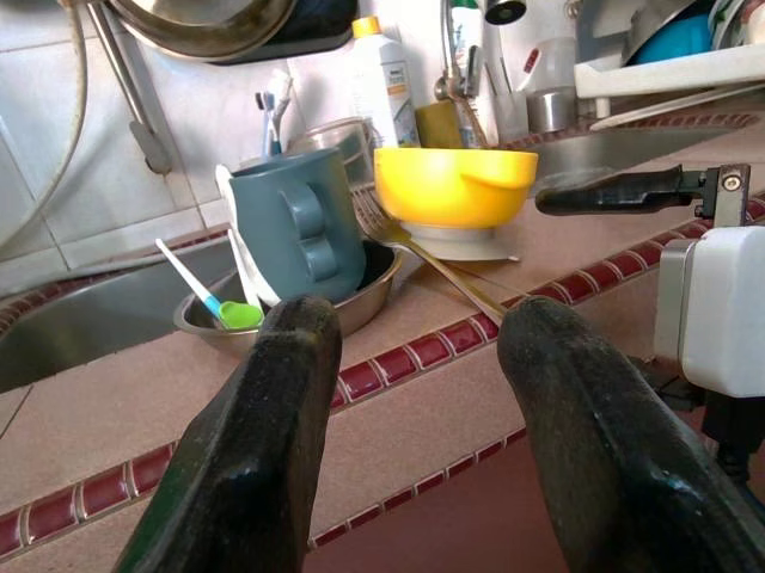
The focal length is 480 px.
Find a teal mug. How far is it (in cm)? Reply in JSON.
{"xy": [295, 217], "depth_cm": 24.8}
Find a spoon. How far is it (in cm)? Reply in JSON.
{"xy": [234, 315], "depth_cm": 29.6}
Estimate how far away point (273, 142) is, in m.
0.67
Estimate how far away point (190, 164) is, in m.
0.69
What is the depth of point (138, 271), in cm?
61.5
